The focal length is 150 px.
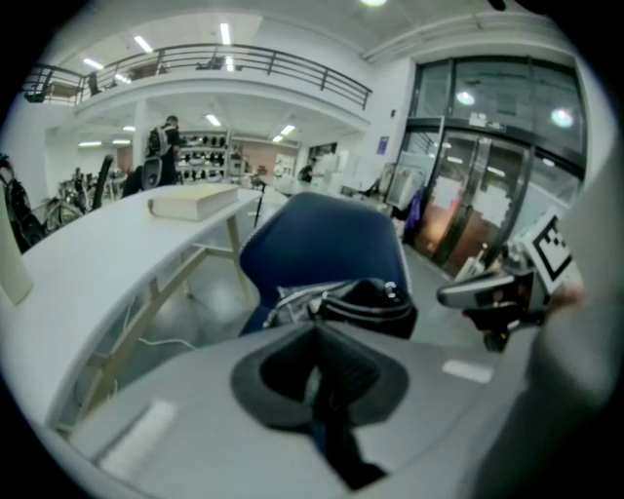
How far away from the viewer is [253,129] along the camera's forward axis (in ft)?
13.384

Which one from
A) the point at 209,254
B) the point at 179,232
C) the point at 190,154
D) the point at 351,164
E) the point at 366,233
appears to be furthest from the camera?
the point at 351,164

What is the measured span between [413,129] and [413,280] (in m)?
3.180

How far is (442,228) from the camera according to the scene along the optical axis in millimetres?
2041

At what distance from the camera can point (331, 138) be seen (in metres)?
4.137

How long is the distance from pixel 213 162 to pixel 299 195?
3.667m

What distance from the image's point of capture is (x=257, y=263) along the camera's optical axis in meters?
0.374

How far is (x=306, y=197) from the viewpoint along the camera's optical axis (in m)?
0.360

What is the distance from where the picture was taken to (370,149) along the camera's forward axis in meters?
3.043

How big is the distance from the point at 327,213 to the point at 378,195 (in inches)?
127.69

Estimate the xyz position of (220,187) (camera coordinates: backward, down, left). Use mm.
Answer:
(-369, -180, 268)

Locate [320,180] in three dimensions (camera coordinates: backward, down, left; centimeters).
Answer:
(-411.0, -203.3, -21.5)

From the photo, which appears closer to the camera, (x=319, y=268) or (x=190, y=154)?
(x=319, y=268)

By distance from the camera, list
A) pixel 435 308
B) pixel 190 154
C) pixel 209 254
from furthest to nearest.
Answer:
pixel 190 154, pixel 435 308, pixel 209 254

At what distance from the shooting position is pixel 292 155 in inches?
205.18

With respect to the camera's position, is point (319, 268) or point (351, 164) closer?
point (319, 268)

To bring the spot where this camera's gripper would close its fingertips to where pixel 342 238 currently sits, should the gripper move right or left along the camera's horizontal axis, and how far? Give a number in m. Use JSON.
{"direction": "right", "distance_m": 0.065}

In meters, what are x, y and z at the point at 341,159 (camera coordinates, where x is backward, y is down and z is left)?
(-3.548, -2.420, -0.769)

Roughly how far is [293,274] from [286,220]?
141mm

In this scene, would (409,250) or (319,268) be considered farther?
(409,250)

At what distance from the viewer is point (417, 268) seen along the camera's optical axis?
6.727 feet

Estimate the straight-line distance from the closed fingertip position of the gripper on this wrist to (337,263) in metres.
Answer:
0.260

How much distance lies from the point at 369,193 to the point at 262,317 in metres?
3.459

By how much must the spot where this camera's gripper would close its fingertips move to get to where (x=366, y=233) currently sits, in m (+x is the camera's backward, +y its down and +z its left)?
(-0.241, -0.093, -0.123)

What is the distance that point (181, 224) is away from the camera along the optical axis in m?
0.242

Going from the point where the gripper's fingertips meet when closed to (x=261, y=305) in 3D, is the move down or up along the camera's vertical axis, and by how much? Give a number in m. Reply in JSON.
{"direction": "down", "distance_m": 0.142}

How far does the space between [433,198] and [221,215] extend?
3090 millimetres
